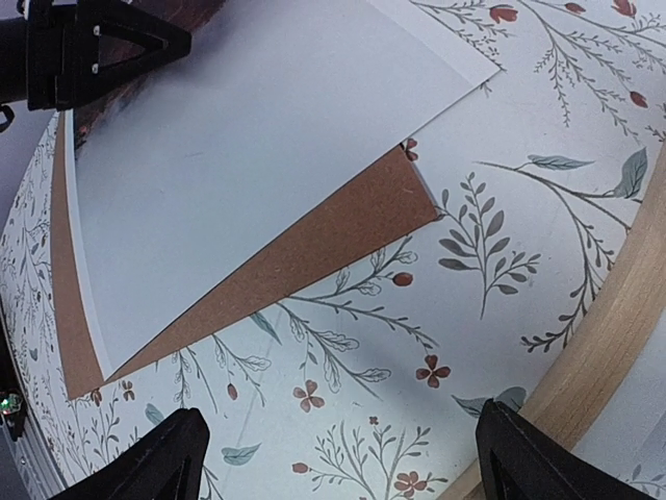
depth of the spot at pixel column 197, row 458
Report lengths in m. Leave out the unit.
0.087
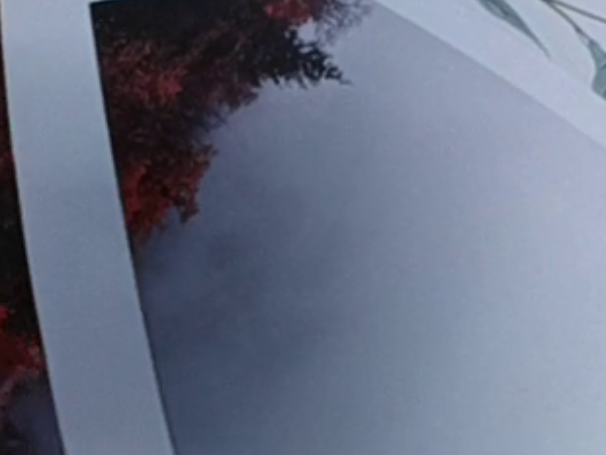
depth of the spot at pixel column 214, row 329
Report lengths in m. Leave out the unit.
0.159
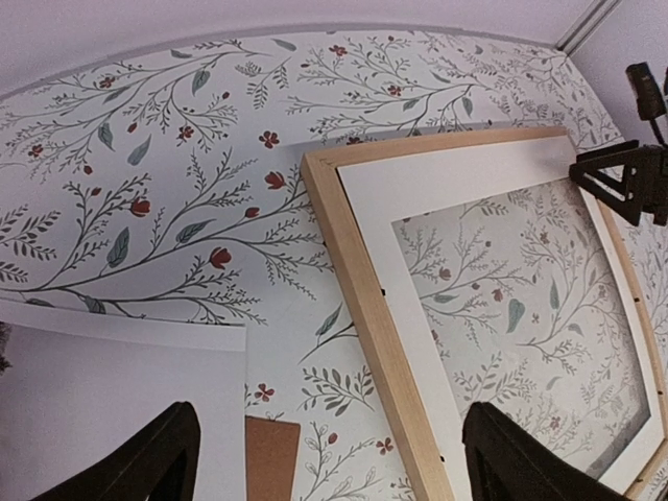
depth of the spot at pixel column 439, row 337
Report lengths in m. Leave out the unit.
0.257
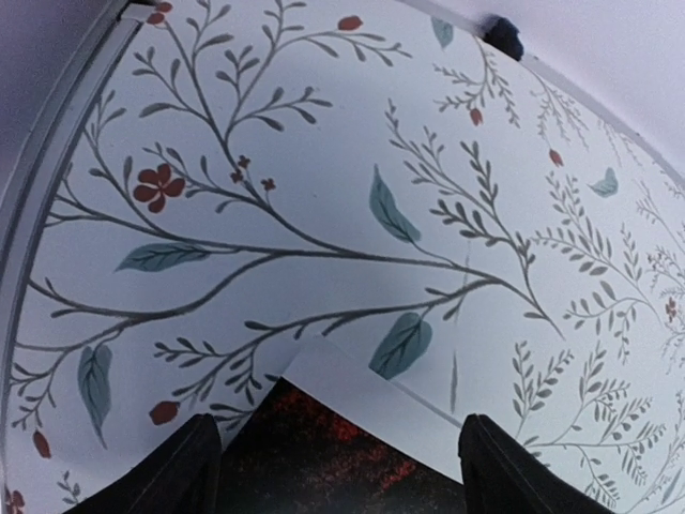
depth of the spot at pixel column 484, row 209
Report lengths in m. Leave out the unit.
0.126
